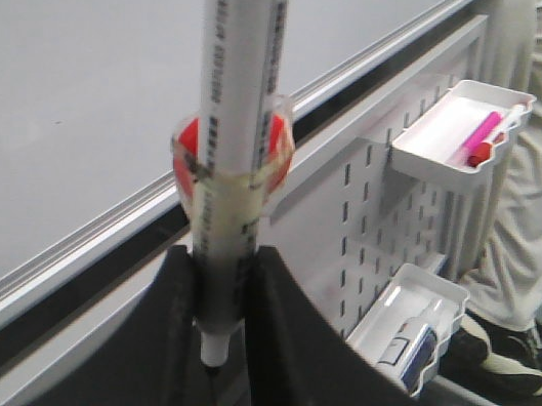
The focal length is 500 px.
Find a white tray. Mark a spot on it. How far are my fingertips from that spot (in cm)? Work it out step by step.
Where the fingertips would meet: pixel (222, 283), depth ≈ 11.6 cm
White tray: pixel (422, 150), depth ≈ 52.2 cm
Forward = object depth − fingertip depth = 52.2 − 11.6 = 40.6 cm
Right of the fingertips ≈ 20.5 cm
Down from the fingertips ≈ -2.2 cm
Distance = √(forward² + right² + down²) = √(40.6² + 20.5² + (-2.2)²) = 45.5 cm
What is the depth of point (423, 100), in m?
0.573
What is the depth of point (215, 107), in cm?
9.0
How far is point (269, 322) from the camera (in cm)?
8.3
